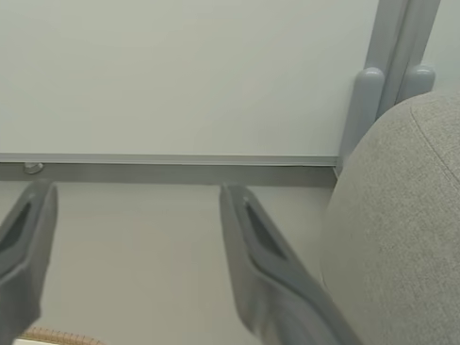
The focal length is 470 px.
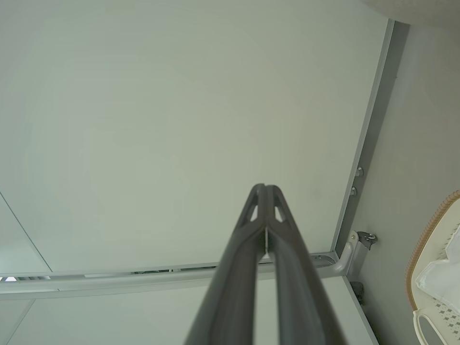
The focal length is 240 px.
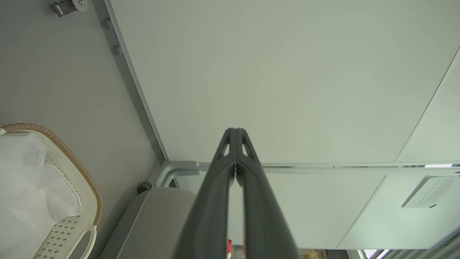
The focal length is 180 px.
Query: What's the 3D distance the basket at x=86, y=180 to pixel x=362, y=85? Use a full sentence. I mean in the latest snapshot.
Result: The vector from the basket at x=86, y=180 to pixel x=362, y=85 has a length of 85.3 centimeters.
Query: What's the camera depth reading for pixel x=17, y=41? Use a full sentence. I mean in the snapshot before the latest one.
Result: Seen from the camera, pixel x=17, y=41 lies at a depth of 58.4 centimeters.
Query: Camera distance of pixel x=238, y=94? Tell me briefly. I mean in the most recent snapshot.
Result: Looking through the camera, pixel x=238, y=94 is about 67.2 centimeters away.
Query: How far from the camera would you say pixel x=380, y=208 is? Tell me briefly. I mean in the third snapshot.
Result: In camera coordinates, pixel x=380, y=208 has a depth of 94.0 centimeters.
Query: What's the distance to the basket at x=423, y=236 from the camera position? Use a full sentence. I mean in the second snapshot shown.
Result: The z-distance from the camera to the basket at x=423, y=236 is 37.8 centimeters.
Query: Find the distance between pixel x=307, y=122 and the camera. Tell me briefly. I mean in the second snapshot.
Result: Looking through the camera, pixel x=307, y=122 is about 68.2 centimeters away.
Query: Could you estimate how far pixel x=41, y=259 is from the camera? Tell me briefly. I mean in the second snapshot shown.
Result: Measured from the camera, pixel x=41, y=259 is 90.6 centimeters away.
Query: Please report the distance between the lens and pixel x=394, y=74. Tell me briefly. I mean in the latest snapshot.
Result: The distance from the camera to pixel x=394, y=74 is 56.2 centimeters.
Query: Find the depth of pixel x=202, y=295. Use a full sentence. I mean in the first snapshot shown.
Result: As far as I can tell, pixel x=202, y=295 is 65.6 centimeters from the camera.
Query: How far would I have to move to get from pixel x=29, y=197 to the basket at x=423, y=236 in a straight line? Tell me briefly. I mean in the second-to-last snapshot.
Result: From pixel x=29, y=197 to the basket at x=423, y=236 it is 107.9 centimeters.
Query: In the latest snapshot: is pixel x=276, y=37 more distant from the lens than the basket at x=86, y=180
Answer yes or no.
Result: yes
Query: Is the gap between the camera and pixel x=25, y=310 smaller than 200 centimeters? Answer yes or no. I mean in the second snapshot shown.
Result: yes
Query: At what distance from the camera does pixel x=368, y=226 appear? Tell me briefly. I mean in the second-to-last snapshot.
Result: Pixel x=368, y=226 appears at a camera distance of 79.6 centimeters.
